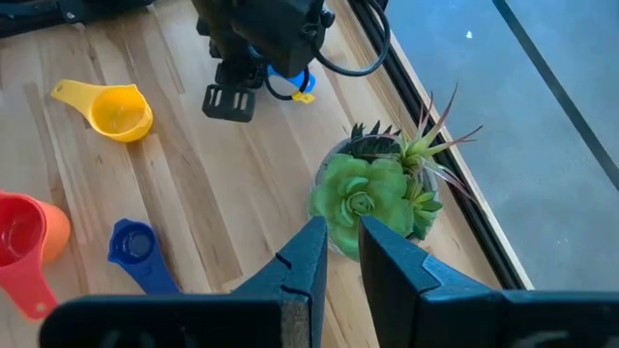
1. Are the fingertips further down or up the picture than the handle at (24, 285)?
In the picture, the fingertips appear further up.
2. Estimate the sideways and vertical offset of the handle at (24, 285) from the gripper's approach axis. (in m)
Shift 0.321 m to the left and 0.171 m down.
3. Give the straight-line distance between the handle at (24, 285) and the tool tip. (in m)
It's 0.402 m.
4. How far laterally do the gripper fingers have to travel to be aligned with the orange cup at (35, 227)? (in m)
I'd say 0.352 m to the left.
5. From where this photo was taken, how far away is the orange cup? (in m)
Roughly 0.376 m.
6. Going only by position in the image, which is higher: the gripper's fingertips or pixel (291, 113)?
Pixel (291, 113) is higher in the image.
